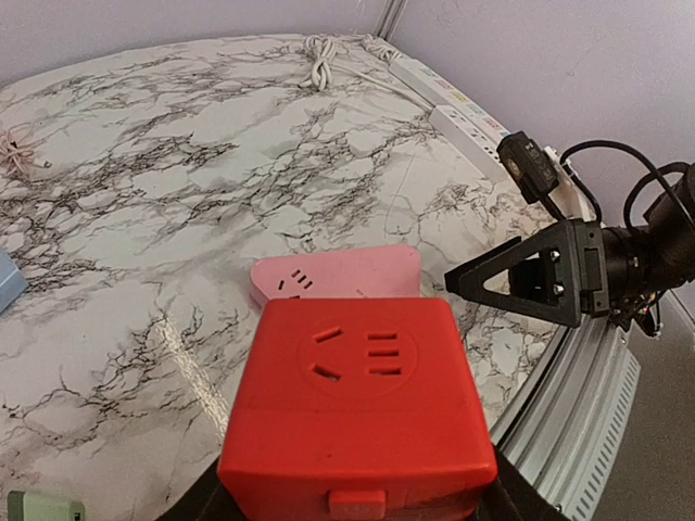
Estimate how far from the lens the cube near x=364, y=403 is. Reply in plain English. Close to 0.078 m.
does the camera sit more than 0.35 m from the spot at x=561, y=322 No.
Which is nearer to the camera, would you say: the pink block near x=338, y=284 or the spot at x=300, y=423? Reply in plain English. The spot at x=300, y=423 sits closer.
So which is further, the spot at x=469, y=248 or the spot at x=415, y=268? Reply in plain English. The more distant is the spot at x=469, y=248.
Where along the depth axis is the spot at x=380, y=170, counting from the camera? Reply in plain English. Looks like 0.435 m.
Is the spot at x=470, y=397 less than 0.1 m out from the lens? Yes.
distance camera the spot at x=96, y=231
Reply in plain English. Roughly 0.263 m from the viewpoint.
